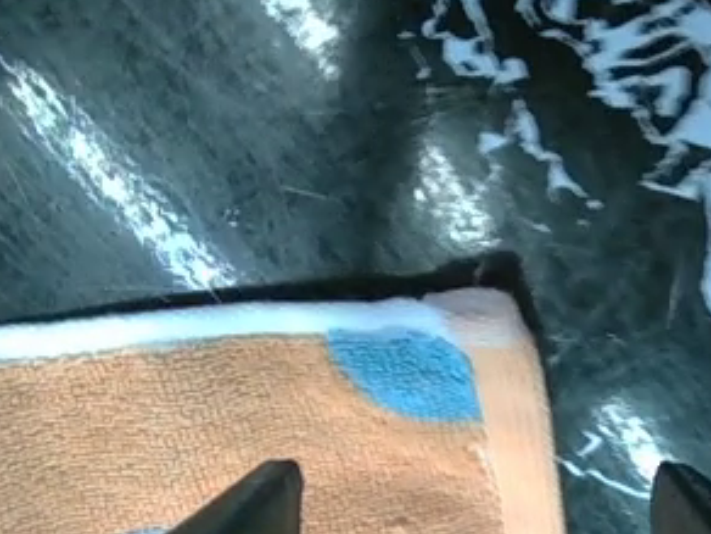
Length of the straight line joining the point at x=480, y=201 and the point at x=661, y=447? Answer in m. 0.060 metres
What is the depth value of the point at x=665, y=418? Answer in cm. 16.1 centimetres
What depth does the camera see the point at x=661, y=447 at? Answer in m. 0.165 metres
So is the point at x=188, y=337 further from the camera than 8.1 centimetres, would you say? yes
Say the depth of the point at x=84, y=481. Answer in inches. 7.2 inches
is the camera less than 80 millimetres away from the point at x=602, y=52 no
